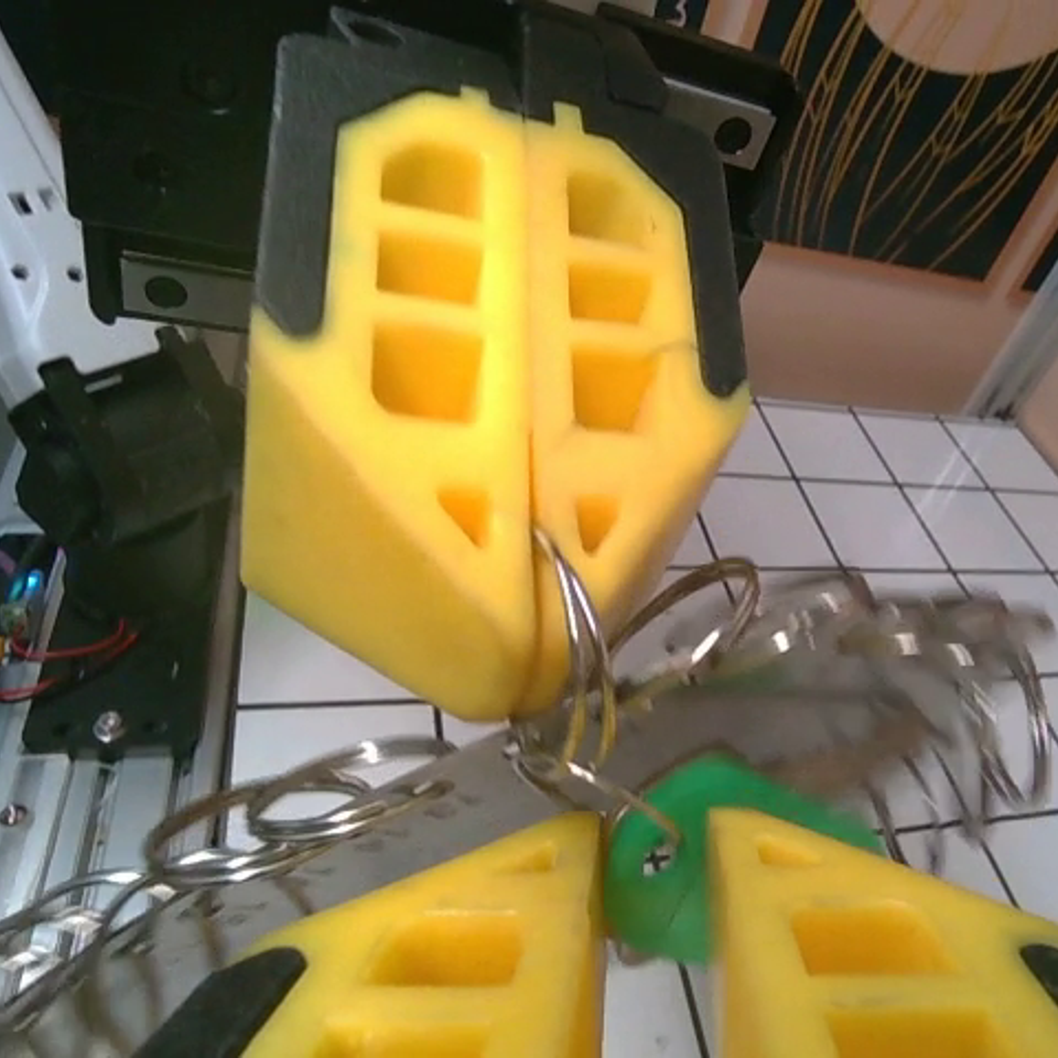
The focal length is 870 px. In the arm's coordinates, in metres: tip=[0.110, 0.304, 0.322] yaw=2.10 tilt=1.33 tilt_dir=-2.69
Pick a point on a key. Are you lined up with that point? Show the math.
Key: pixel (673, 880)
Where the gripper would land, going straight down: (657, 859)
Gap right in the image ≈ 0.000 m
Gap up in the image ≈ -0.004 m
Image right, in the arm's axes = (cos(yaw), sin(yaw)) = (cos(2.10), sin(2.10)) = (-0.505, 0.863)
Image up, in the arm's axes = (-sin(yaw), cos(yaw)) = (-0.863, -0.505)
Move = gap right · image right + gap up · image up = 0.000 · (-0.505, 0.863) + (-0.004) · (-0.863, -0.505) = (0.003, 0.002) m
Goal = tip + move = (0.110, 0.304) + (0.003, 0.002) = (0.113, 0.306) m
Distance to move = √(0.003² + 0.002²) = 0.004 m
Lined up (within 0.02 m)? 0.004 < 0.02, so yes
